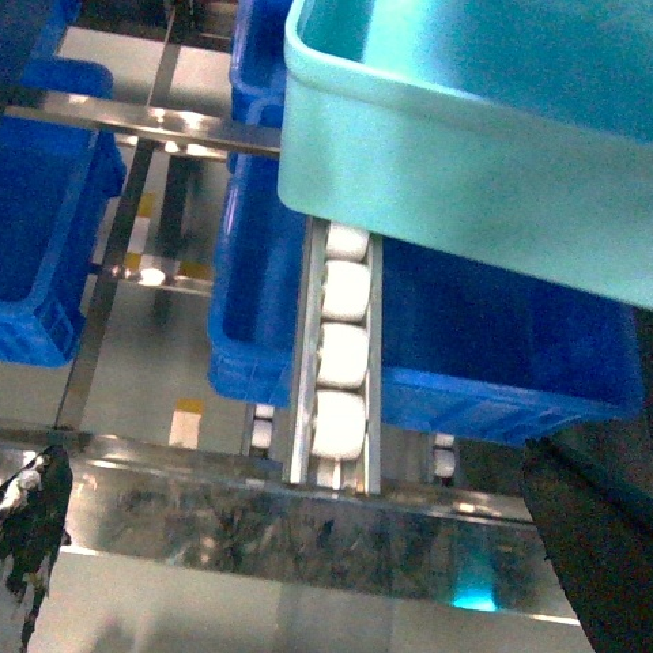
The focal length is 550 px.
In this image, would the bin located at <474, 151> be right or left of the rollers?
Right.
Which vertical direction, in this photo, should the gripper move to put distance between itself and the bin located at <474, 151>?
Down.
Is the bin located at <474, 151> located up or down from the rollers, as seen in the picture?
Up.
